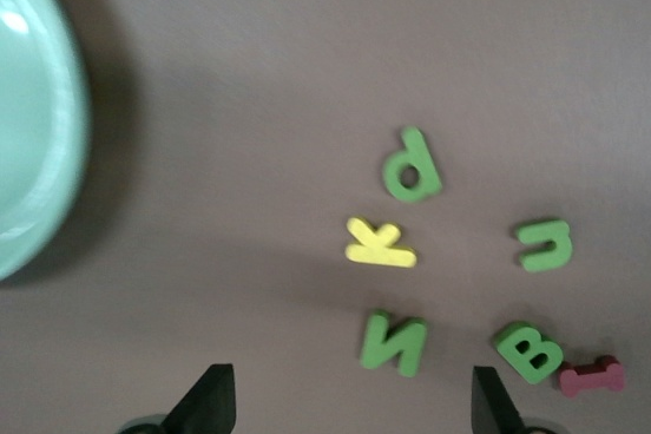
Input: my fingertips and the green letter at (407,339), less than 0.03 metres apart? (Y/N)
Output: N
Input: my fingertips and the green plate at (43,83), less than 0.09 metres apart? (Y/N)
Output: N
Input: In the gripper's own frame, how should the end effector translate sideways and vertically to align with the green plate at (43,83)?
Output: left by 0.147 metres, up by 0.123 metres
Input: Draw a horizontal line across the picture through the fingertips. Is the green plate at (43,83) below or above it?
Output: above
